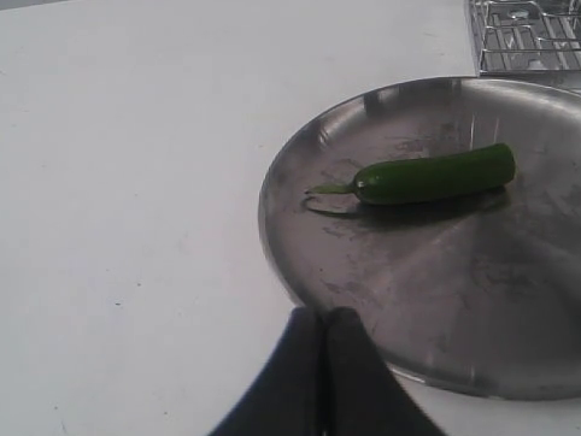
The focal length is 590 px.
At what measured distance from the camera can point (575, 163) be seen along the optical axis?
371 mm

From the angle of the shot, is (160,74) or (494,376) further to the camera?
(160,74)

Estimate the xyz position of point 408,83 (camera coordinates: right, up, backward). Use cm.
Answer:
(8.7, 10.0, -43.4)

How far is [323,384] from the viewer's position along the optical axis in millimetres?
90

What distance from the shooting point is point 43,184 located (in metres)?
0.407

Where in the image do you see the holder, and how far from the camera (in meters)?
[553, 1], 0.548 meters

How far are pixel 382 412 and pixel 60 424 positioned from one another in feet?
0.755

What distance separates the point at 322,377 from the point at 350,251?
245mm

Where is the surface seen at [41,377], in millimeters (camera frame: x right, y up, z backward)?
(-116, -75, -290)

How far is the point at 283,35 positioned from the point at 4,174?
27.4 cm

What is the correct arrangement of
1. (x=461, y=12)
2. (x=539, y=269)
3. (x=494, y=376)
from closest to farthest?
(x=494, y=376) < (x=539, y=269) < (x=461, y=12)

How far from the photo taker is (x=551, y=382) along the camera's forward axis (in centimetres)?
26.1

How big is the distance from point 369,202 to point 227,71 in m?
0.219

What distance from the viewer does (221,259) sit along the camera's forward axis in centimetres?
33.6

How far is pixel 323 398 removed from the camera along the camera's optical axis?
90 millimetres

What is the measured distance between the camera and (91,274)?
1.109 feet

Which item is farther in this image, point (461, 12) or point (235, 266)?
point (461, 12)

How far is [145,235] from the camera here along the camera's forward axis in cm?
35.8
